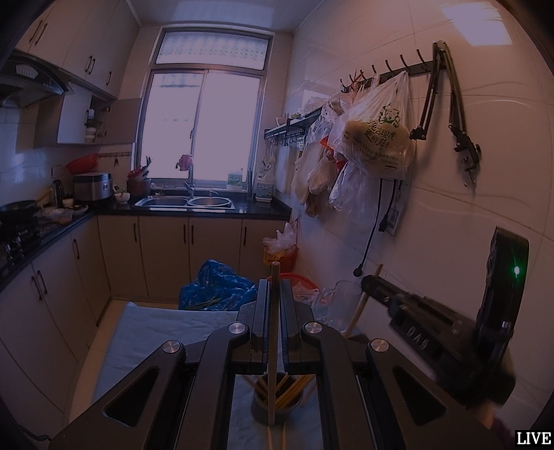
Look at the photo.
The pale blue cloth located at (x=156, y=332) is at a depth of 0.45 m.
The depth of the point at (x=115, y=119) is 1.33 m.
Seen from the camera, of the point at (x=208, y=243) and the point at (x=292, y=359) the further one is the point at (x=208, y=243).
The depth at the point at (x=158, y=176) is 1.75 m.
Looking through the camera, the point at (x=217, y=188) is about 1.92 m away.
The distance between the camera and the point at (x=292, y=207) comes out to 1.51 m.
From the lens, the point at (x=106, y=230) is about 1.18 m away.
